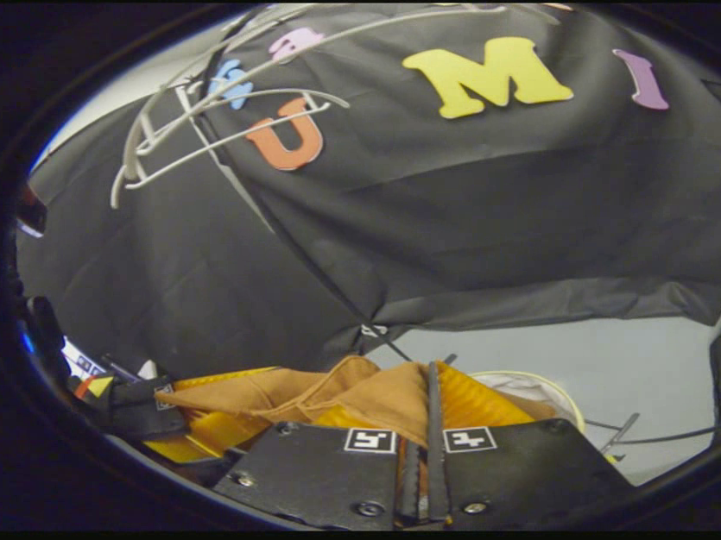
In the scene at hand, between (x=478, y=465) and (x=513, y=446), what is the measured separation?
14mm

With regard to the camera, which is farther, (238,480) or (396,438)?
(396,438)

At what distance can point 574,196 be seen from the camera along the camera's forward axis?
27.44 inches

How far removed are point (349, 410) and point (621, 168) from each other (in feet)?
3.261

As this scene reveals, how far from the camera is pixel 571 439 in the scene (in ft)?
0.174

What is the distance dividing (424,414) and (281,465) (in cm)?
5.8

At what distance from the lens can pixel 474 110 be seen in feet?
2.143

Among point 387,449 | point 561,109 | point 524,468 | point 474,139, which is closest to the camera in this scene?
point 524,468

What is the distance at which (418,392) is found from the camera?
0.356ft

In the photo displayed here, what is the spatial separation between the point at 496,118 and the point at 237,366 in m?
1.471

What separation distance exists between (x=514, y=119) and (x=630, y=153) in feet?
1.279

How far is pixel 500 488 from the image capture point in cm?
4.3

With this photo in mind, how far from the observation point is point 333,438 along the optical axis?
7.4 cm

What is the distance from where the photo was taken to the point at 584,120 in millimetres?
504

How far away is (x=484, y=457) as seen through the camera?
0.187 feet

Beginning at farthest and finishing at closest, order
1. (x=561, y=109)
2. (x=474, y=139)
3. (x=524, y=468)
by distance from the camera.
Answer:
(x=474, y=139) > (x=561, y=109) > (x=524, y=468)

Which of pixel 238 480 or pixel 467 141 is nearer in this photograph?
pixel 238 480

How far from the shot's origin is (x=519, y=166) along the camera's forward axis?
72.1 cm

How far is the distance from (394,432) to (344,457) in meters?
0.020

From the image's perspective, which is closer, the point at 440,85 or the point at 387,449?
the point at 387,449

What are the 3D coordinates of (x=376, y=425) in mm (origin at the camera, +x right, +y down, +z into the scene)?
(4, 60, 83)

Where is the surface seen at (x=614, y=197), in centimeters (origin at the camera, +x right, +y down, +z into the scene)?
(79.5, -30.3, 61.9)

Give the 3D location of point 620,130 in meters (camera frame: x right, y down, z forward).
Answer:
(0.696, -0.494, 0.454)
